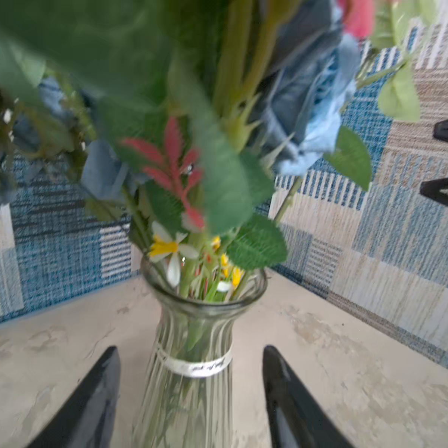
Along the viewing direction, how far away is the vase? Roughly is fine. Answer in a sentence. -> The vase has a depth from the camera of 196 mm.
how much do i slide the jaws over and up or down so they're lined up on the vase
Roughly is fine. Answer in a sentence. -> Lining up the fingers on the vase means moving them 5 mm to the left and 125 mm down.
